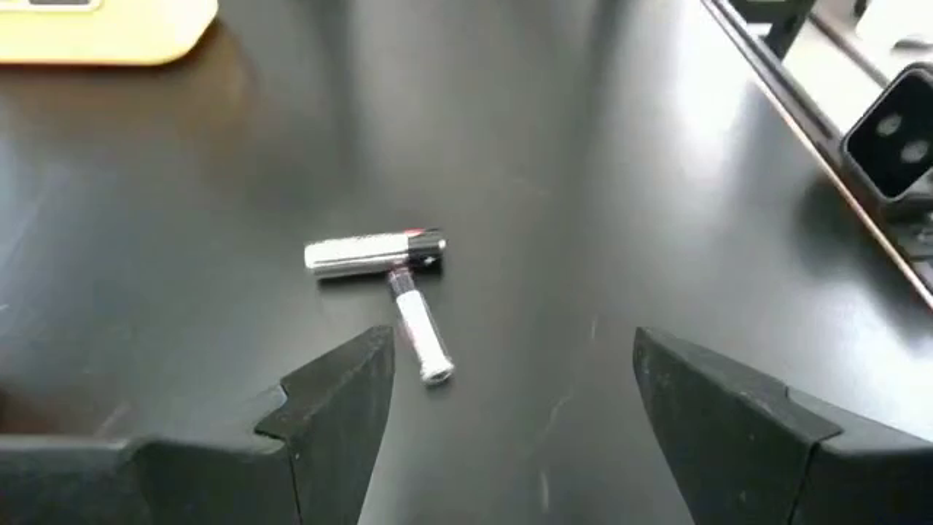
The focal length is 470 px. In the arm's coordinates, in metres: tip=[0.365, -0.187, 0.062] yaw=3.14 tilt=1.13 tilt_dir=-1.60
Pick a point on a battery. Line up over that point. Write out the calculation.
Battery: pixel (371, 254)
Where the gripper would land: (494, 450)
Gap right in the picture ≈ -0.047 m
Gap up in the picture ≈ 0.069 m
Picture right, in the arm's axes = (cos(yaw), sin(yaw)) = (cos(3.14), sin(3.14)) = (-1.000, 0.002)
Picture up, in the arm's axes = (-sin(yaw), cos(yaw)) = (-0.002, -1.000)
Move = gap right * picture right + gap up * picture up = -0.047 * (-1.000, 0.002) + 0.069 * (-0.002, -1.000) = (0.047, -0.069) m
New position = tip + move = (0.365, -0.187) + (0.047, -0.069) = (0.412, -0.256) m
Length of the move = sqrt(0.047^2 + (-0.069)^2) = 0.083 m
Lined up to begin with (within 0.02 m)? 0.083 >= 0.02, so no
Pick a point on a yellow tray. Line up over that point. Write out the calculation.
Yellow tray: pixel (105, 31)
Where the gripper would land: (494, 450)
Gap right in the picture ≈ -0.217 m
Gap up in the picture ≈ 0.219 m
Picture right, in the arm's axes = (cos(yaw), sin(yaw)) = (cos(3.14), sin(3.14)) = (-1.000, 0.002)
Picture up, in the arm's axes = (-sin(yaw), cos(yaw)) = (-0.002, -1.000)
Move = gap right * picture right + gap up * picture up = -0.217 * (-1.000, 0.002) + 0.219 * (-0.002, -1.000) = (0.217, -0.219) m
New position = tip + move = (0.365, -0.187) + (0.217, -0.219) = (0.582, -0.406) m
Length of the move = sqrt(0.217^2 + (-0.219)^2) = 0.308 m
Lined up to begin with (within 0.02 m)? 0.308 >= 0.02, so no
